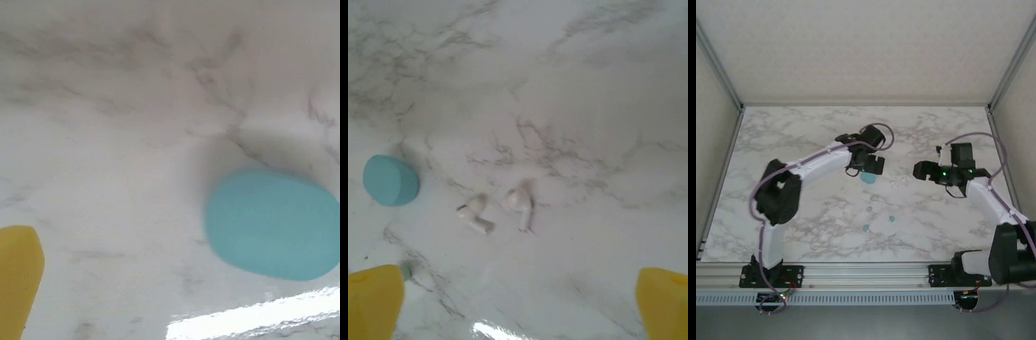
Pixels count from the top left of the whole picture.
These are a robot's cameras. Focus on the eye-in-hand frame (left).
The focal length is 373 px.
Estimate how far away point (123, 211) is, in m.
0.17
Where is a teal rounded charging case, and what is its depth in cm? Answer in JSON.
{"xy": [275, 224], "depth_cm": 14.7}
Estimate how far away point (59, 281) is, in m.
0.17
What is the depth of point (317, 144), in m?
0.17
